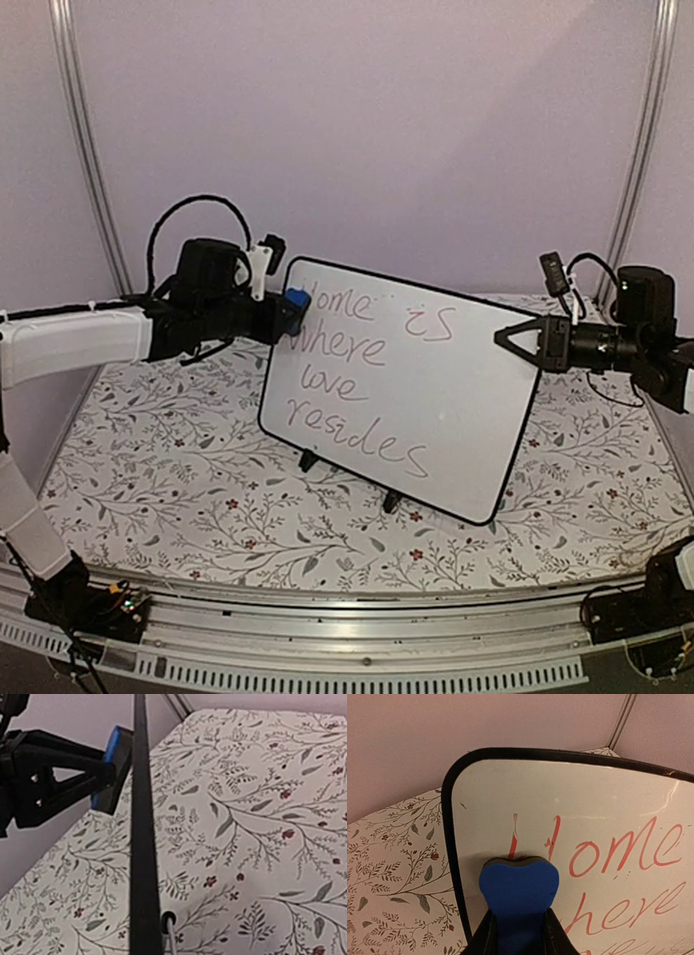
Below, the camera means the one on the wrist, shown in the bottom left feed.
the spot at pixel (223, 902) depth (from camera): 48 cm
range to the spot at pixel (117, 757): 35 cm
distance from camera to the spot at pixel (173, 873): 57 cm
depth of the spot at pixel (281, 782): 59 cm
camera range to the spot at pixel (78, 757): 35 cm
closer to viewer the spot at pixel (156, 718) vs the spot at pixel (198, 927): The spot at pixel (198, 927)
